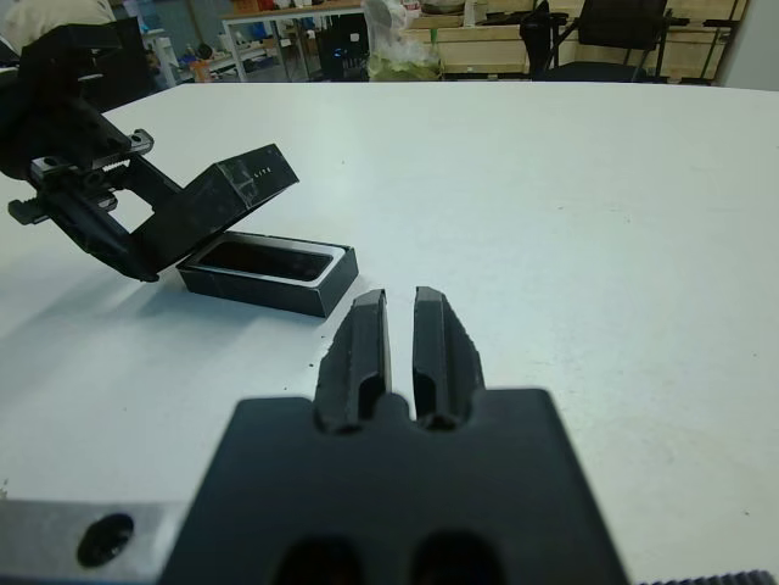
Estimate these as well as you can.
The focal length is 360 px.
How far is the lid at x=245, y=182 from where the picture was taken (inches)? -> 7.9
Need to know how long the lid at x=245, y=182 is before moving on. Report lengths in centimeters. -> 10.4
